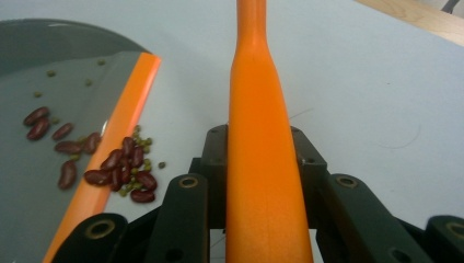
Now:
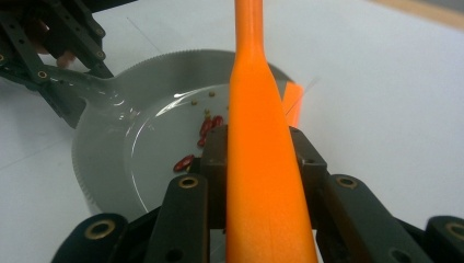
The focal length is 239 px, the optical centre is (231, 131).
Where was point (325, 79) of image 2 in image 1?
[186, 46]
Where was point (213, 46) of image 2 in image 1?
[66, 15]
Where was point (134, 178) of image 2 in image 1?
out of view
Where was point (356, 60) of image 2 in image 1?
[223, 23]
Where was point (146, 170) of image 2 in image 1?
out of view
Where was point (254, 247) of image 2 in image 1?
moved
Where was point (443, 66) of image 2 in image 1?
[306, 24]
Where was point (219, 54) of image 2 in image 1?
[47, 24]
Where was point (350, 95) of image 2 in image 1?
[208, 62]
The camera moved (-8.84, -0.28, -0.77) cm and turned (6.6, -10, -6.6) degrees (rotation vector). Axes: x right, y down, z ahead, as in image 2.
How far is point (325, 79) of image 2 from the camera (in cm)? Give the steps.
Same point in image 1: (186, 46)
Lens distortion: small
With the camera's turn undone = (186, 46) rotated by (-6.6, 10, 6.6) degrees = (237, 75)
Parallax in x = 237 - 325 = -88 px
Pixels from centre = 237 - 231 = 6 px
Depth = (focal length * move right - pixels from centre * move ahead) / parallax = (239 * (-8.84) - 6 * (-0.77)) / (-88) = (-2112.76 - (-4.62)) / (-88) = -2108.14 / (-88) = 24.0 cm
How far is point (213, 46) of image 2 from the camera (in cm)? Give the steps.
Same point in image 1: (66, 15)
Lens distortion: small
With the camera's turn undone = (66, 15) rotated by (-6.6, 10, 6.6) degrees = (138, 43)
Parallax in x = 138 - 213 = -75 px
Pixels from centre = 138 - 231 = -93 px
Depth = (focal length * move right - pixels from centre * move ahead) / parallax = (239 * (-8.84) - (-93) * (-0.77)) / (-75) = (-2112.76 - 71.61) / (-75) = -2184.37 / (-75) = 29.1 cm
